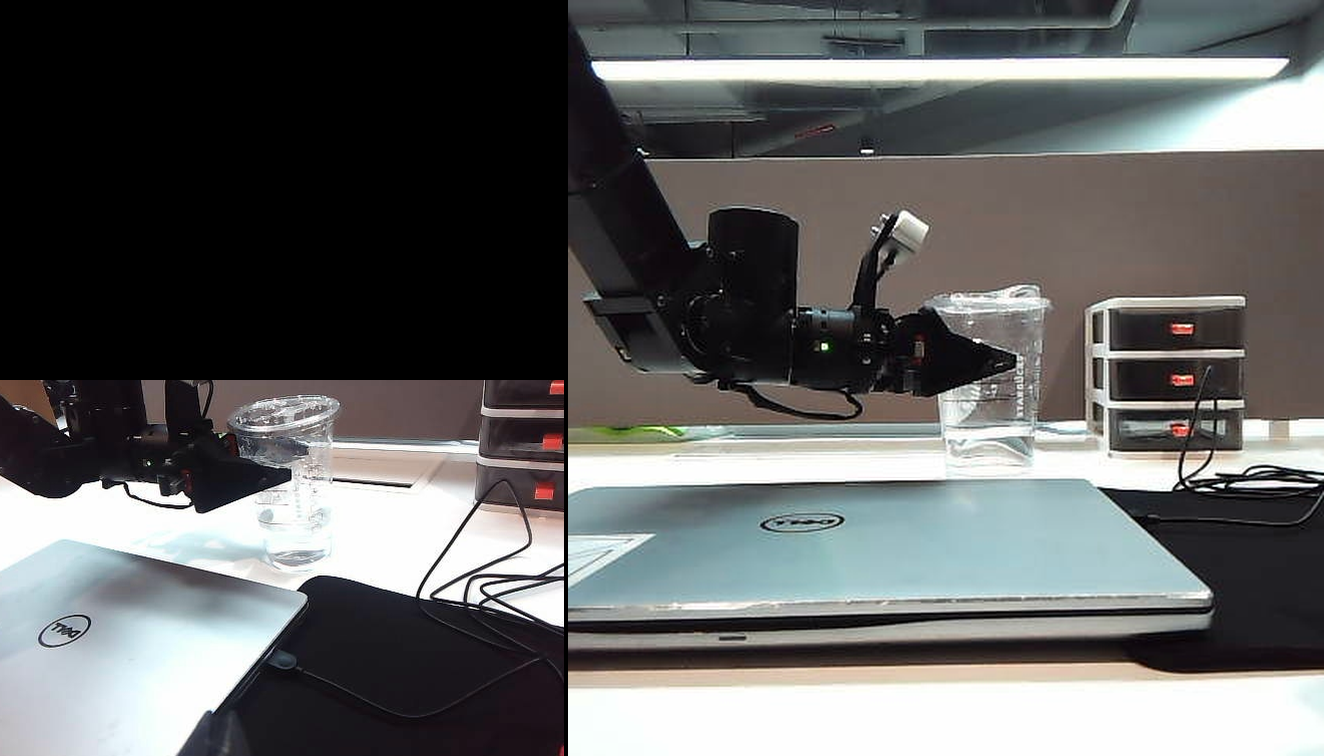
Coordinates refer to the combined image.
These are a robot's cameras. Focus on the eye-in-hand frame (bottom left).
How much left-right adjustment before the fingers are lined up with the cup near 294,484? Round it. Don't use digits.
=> three centimetres right
